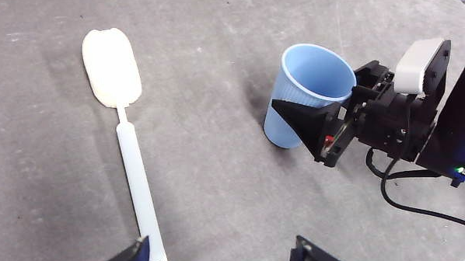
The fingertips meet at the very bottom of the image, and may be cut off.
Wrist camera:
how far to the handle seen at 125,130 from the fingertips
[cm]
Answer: Approximately 28.0 cm.
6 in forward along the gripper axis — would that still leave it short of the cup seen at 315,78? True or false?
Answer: True.
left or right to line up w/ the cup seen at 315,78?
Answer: For the cup seen at 315,78, it's right.
